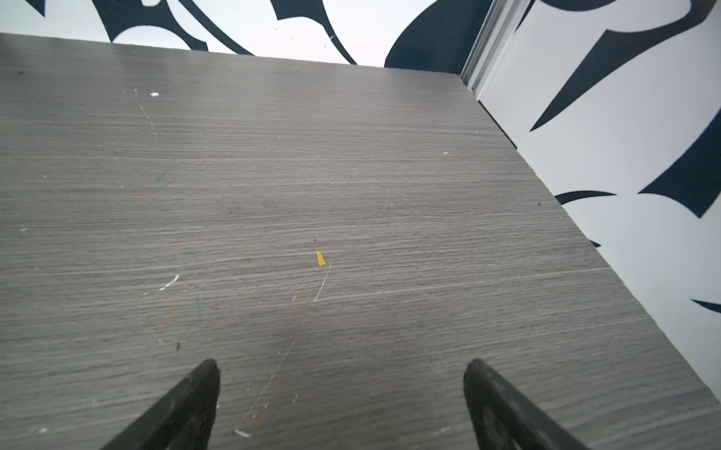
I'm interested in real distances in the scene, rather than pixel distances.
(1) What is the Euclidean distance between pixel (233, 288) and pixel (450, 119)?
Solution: 31.1 cm
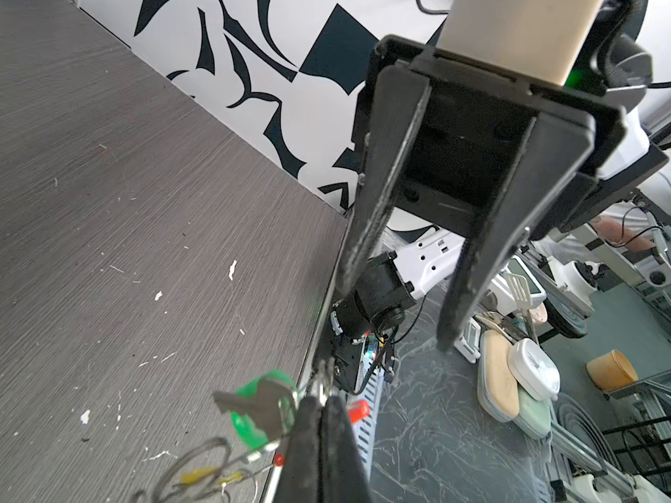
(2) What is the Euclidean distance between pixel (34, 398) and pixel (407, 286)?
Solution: 41.0 cm
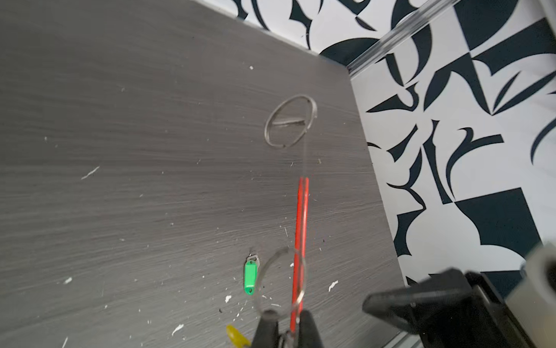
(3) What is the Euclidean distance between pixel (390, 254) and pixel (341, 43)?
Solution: 58.1 cm
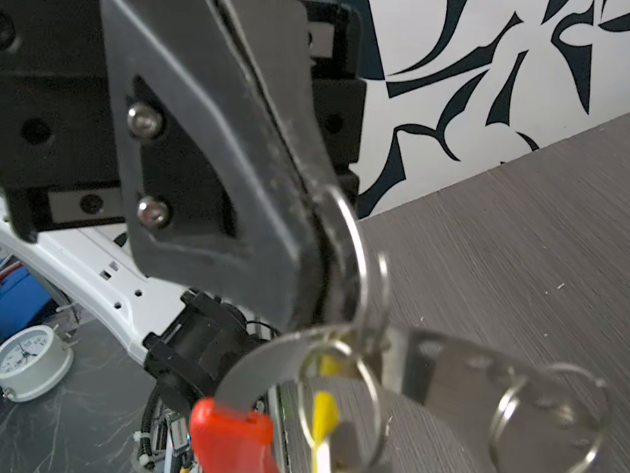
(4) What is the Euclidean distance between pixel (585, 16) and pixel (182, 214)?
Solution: 76.2 cm
